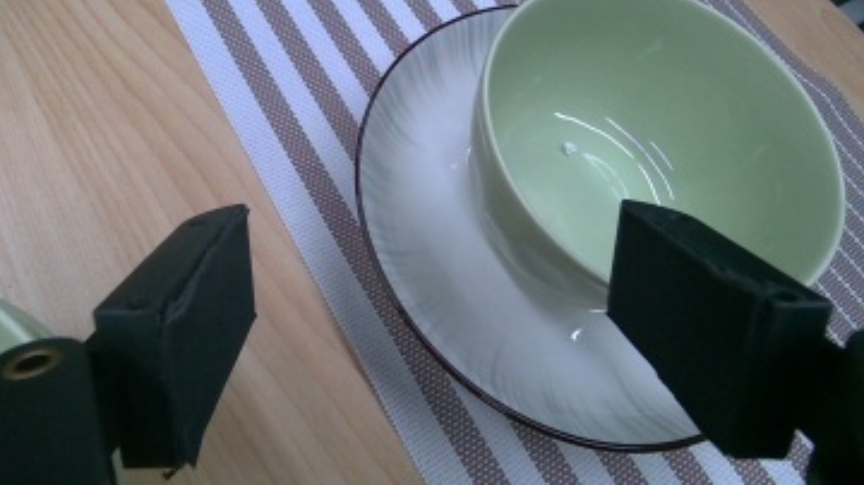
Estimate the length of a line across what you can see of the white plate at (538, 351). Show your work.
True size ≈ 15.3 cm
Opposite edges: (406, 53), (580, 443)
Apparent size = √((580 − 406)² + (443 − 53)²) = 427 px
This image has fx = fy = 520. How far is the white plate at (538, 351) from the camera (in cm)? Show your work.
Distance = focal length × true size / apparent size = 520 × 15.3 / 427 = 18.6 cm
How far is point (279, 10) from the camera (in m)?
0.246
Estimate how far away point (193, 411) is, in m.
0.070
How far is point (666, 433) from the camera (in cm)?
17.0
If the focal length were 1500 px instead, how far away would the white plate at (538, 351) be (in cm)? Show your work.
Distance = focal length × true size / apparent size = 1500 × 15.3 / 427 = 53.7 cm
